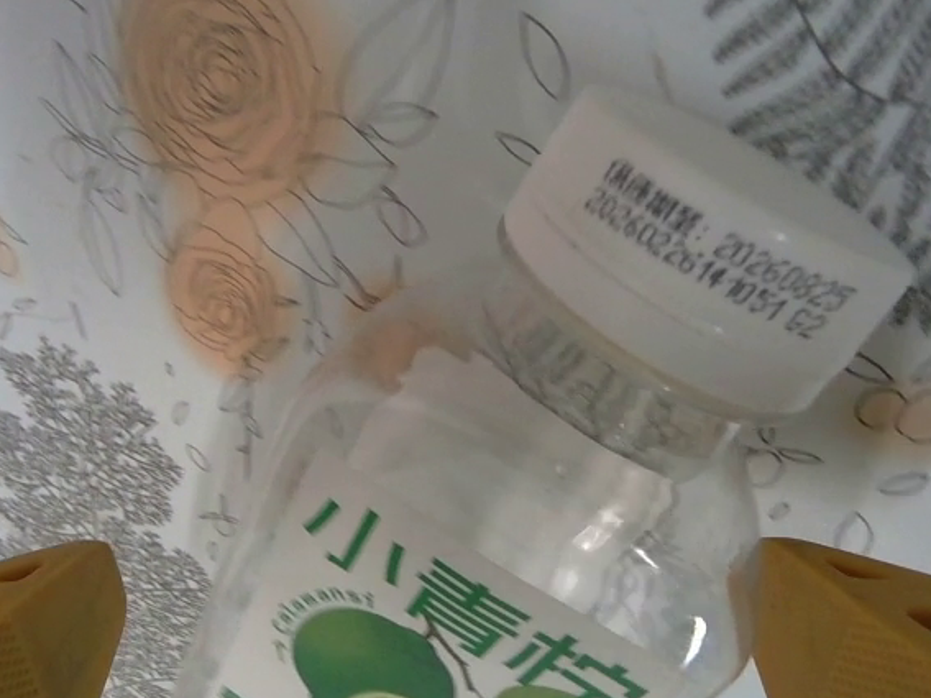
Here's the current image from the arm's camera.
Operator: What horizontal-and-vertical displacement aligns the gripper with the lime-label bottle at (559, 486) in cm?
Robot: 1.6 centimetres to the right, then 1.9 centimetres up
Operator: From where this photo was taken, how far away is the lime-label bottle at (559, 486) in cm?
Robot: 8.1 centimetres
